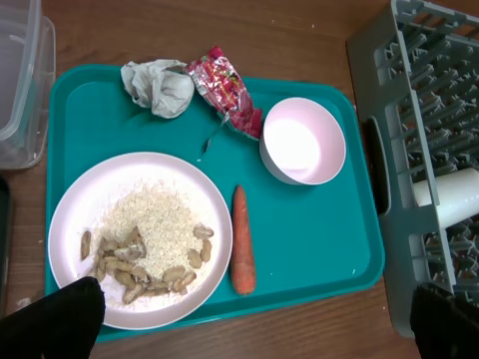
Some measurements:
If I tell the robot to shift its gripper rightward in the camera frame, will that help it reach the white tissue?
No

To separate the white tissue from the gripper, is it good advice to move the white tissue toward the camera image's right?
No

